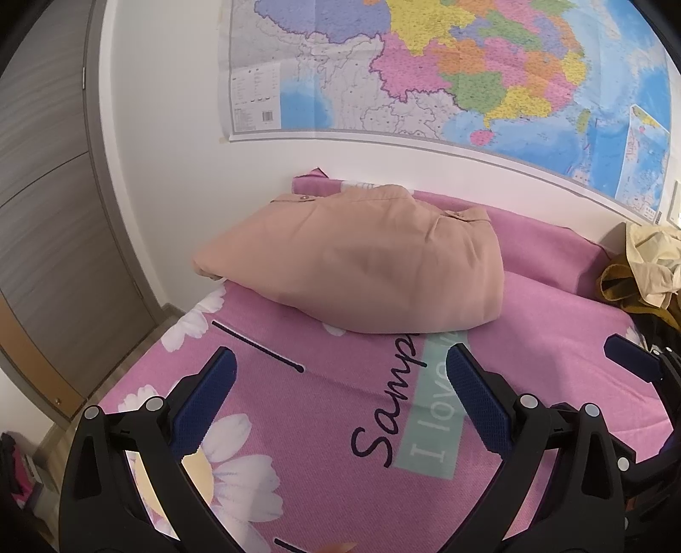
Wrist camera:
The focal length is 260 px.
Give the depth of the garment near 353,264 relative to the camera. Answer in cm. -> Close to 27.1 cm.
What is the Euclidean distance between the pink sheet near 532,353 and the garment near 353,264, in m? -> 0.221 m
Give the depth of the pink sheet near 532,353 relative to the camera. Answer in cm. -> Looks like 21.6 cm.
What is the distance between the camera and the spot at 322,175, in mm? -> The spot at 322,175 sits about 451 mm away.
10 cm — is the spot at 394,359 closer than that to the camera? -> no
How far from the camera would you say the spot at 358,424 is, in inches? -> About 7.0 in from the camera.
